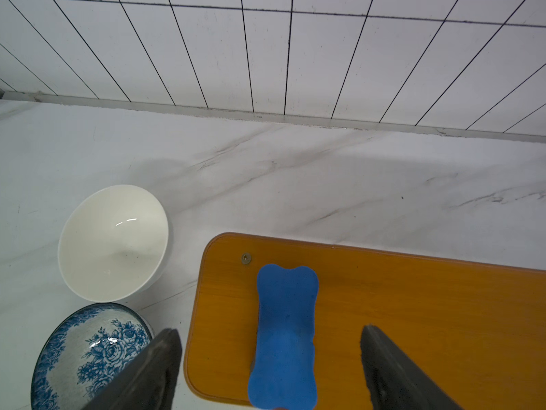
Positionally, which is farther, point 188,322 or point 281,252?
point 188,322

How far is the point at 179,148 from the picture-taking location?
343 millimetres

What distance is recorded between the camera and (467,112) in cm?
35.0

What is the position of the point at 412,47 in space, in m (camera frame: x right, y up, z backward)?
(0.156, 0.167, -0.267)

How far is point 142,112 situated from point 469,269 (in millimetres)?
435

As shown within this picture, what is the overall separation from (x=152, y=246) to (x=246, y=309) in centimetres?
19.8

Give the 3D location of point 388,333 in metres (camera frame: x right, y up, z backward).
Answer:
(0.072, -0.076, -0.148)

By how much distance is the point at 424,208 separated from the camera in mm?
323

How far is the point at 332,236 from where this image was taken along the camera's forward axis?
30.9cm

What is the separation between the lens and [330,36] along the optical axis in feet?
0.863

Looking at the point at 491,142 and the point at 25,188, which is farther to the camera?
the point at 491,142

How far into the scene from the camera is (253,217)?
31.5 centimetres

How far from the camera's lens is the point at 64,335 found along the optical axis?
0.747 ft

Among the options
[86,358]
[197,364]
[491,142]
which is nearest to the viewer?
[197,364]

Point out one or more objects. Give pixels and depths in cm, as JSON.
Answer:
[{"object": "white bowl", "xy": [113, 241], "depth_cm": 28.8}, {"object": "blue patterned bowl", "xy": [91, 355], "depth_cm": 25.0}, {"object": "table", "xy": [314, 177], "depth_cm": 33.3}]

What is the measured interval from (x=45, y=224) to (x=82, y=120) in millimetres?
160

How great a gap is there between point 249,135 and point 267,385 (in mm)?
300

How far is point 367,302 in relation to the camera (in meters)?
0.153
